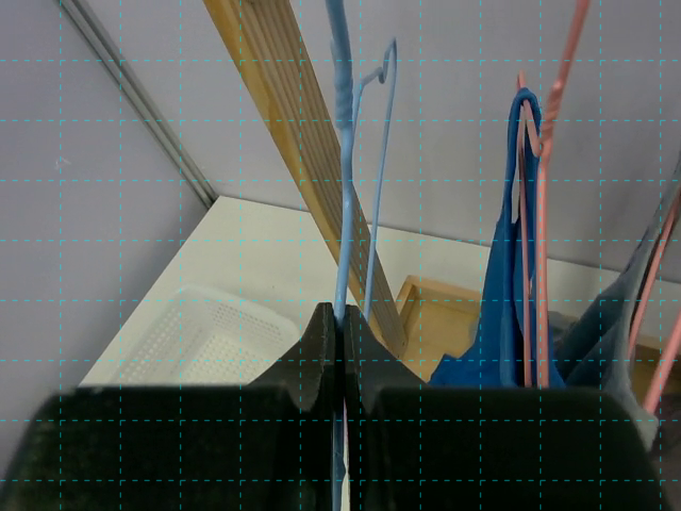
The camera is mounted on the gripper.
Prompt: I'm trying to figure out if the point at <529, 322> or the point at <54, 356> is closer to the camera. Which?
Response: The point at <529, 322>.

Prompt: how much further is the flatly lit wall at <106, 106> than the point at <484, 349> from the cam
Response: 23.5 cm.

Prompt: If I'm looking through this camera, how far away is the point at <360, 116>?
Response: 60.3 cm.

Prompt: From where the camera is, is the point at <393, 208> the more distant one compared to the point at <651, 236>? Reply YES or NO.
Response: YES.

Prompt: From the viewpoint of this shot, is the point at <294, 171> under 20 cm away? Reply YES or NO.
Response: NO.

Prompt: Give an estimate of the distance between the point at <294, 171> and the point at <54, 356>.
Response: 72.8 cm.

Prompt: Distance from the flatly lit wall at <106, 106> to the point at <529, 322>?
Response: 78.5 cm.

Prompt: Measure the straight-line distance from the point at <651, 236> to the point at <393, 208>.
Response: 50.1 cm.

